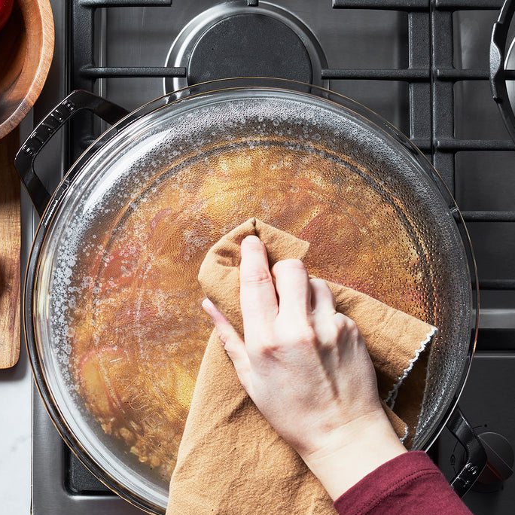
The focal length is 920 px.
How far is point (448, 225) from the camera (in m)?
0.664
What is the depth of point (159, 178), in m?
0.654
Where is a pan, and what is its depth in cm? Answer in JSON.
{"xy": [170, 225], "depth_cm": 64.0}
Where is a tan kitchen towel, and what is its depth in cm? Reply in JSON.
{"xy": [255, 472], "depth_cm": 60.2}
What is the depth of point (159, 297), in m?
0.641
